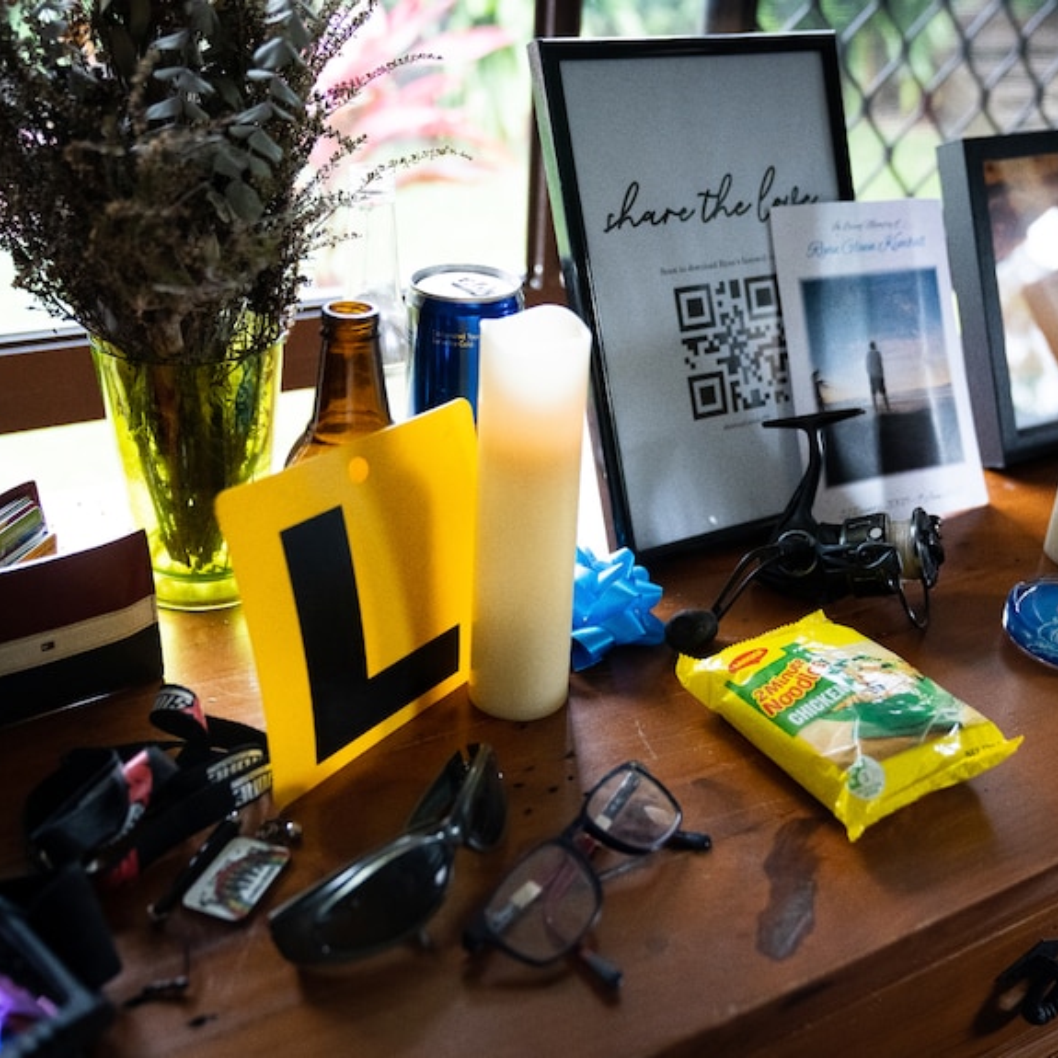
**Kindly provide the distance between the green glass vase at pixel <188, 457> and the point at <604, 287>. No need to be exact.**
24 cm

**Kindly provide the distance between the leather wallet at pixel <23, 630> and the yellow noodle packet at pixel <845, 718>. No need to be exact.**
38 cm

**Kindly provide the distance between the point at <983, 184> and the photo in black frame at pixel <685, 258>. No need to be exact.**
22 cm

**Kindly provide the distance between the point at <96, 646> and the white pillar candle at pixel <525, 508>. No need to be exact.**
22 cm

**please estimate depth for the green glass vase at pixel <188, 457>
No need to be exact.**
85 cm

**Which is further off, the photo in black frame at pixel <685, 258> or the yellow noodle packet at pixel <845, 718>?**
the photo in black frame

